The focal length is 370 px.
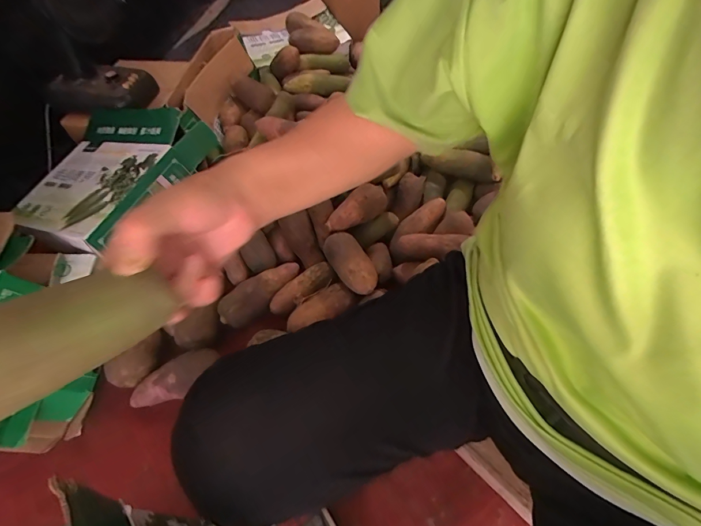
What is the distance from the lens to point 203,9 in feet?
5.626

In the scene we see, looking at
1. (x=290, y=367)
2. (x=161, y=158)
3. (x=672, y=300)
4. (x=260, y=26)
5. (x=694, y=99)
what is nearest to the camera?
(x=694, y=99)

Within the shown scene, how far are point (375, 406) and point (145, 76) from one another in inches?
45.63

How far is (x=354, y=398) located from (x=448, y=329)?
10.4 centimetres

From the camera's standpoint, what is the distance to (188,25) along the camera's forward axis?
1.570 metres

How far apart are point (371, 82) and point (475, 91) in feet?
0.323

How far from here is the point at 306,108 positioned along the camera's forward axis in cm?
106.4

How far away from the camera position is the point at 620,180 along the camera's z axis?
187mm

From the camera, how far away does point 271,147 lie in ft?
1.011

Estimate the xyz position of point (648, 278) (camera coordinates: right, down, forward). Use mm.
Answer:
(156, 8, 193)

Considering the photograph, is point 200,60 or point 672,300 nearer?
point 672,300

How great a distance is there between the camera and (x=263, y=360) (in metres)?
0.304

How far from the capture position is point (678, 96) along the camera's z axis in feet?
0.519

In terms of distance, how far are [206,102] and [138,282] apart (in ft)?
3.227

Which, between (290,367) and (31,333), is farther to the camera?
(290,367)

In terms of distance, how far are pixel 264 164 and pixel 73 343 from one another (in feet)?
0.574

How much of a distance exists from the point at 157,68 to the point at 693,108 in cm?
131.7

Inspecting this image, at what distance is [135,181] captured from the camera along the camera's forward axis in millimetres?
763

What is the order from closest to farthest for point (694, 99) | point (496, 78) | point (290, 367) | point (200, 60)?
point (694, 99)
point (496, 78)
point (290, 367)
point (200, 60)

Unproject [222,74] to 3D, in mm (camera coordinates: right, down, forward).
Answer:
(-366, -541, 1059)

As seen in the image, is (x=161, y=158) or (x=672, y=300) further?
(x=161, y=158)

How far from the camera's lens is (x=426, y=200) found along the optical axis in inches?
35.07

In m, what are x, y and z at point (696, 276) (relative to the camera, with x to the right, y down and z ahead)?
(0.166, 0.007, 0.177)
